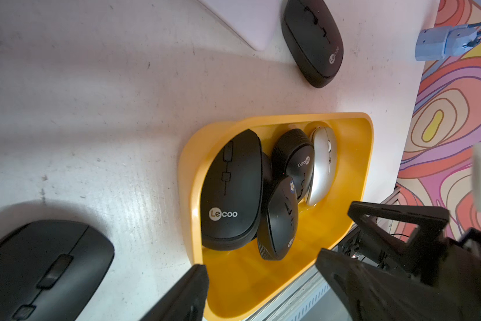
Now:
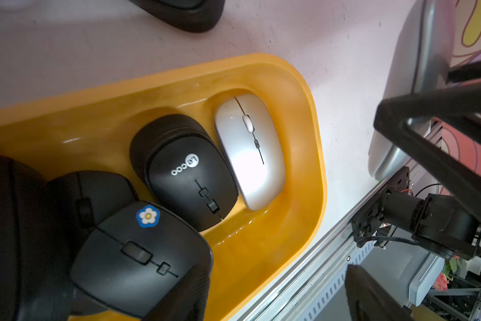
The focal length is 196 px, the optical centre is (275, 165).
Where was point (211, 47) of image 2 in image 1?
[317, 95]
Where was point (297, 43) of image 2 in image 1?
[350, 106]
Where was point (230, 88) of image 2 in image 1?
[319, 122]
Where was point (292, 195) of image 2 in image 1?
[330, 203]
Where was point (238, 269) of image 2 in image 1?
[300, 244]
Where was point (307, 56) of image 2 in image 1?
hidden
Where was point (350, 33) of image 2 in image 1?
[372, 109]
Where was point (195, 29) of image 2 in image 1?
[319, 85]
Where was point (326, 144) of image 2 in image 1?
hidden
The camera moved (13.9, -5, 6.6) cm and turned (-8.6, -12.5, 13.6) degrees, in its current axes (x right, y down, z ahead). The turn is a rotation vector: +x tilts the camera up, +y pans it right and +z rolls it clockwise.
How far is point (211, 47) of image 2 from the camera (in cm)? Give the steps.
Same point in image 1: (317, 95)
Lens distortion: small, but non-square pixels can throw off triangulation
Estimated depth ~ 16.6 cm
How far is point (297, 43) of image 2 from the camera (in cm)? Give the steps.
Same point in image 1: (350, 106)
Lens distortion: small, but non-square pixels can throw off triangulation
Estimated depth ~ 21.5 cm
